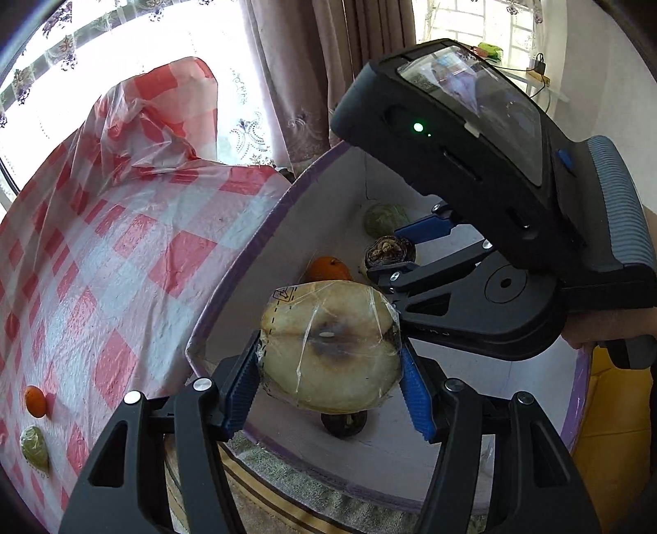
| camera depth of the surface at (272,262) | 8.1 in |
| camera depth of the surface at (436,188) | 2.4 in |
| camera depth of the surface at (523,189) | 1.7 in |
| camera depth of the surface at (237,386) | 3.0 in |
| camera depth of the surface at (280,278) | 8.8 in |
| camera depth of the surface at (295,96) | 31.9 in |
